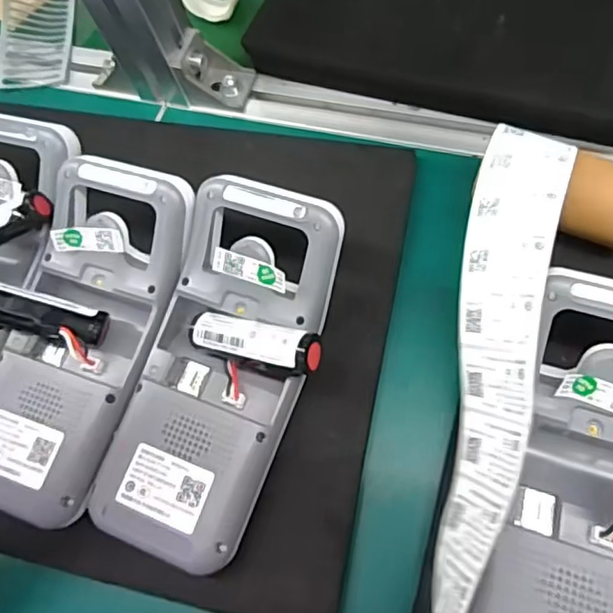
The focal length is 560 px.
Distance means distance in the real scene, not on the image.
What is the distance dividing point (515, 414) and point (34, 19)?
462 millimetres

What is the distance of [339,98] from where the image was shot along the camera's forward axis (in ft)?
1.242

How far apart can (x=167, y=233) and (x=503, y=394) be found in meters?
0.175

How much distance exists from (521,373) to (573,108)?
185mm

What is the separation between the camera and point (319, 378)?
29.1 centimetres

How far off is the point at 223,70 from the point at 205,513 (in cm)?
28.4

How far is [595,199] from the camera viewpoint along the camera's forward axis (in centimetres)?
26.6

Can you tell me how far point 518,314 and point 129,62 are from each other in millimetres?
287

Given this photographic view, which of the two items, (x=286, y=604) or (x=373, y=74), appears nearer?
(x=286, y=604)

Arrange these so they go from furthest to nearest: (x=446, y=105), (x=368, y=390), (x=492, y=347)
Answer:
(x=446, y=105) → (x=368, y=390) → (x=492, y=347)

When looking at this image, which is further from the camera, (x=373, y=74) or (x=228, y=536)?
(x=373, y=74)

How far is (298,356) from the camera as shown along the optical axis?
252mm

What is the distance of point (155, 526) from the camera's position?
26.5cm

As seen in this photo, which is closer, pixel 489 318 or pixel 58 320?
pixel 489 318

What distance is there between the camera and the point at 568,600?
0.232m

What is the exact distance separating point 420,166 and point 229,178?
0.126 meters

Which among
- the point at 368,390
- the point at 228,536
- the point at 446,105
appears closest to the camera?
the point at 228,536

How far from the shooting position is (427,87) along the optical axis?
1.122 ft

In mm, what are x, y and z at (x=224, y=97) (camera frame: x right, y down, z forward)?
(-56, -145, 364)

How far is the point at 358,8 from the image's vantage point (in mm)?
354

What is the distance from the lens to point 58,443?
0.922 feet

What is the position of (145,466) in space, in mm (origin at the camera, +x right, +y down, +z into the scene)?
(-71, 68, 272)

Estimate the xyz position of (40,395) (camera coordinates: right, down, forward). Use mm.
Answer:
(-126, 38, 287)
